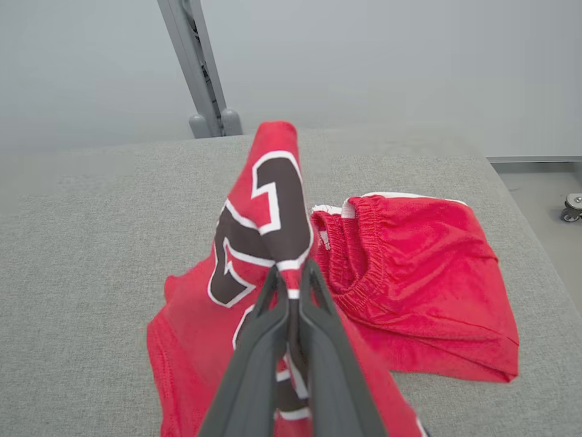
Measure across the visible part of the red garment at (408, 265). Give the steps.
Real size ~ 14.7 cm
Opposite edges: (388, 193), (438, 373)
Size in pixels = sqrt((438 - 388)**2 + (373 - 193)**2) = 187 px
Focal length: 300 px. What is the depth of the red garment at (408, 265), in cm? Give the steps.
Depth = focal length * real size / size in pixels = 300 * 14.7 / 187 = 23.6 cm
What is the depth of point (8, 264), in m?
0.304
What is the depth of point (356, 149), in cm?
38.5
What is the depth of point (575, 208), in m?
0.697
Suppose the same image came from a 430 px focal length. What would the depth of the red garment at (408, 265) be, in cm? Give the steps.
Depth = focal length * real size / size in pixels = 430 * 14.7 / 187 = 33.8 cm
